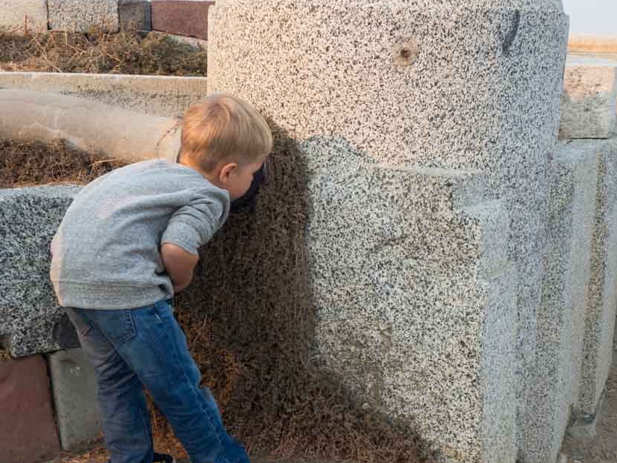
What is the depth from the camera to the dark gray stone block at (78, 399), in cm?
264.1
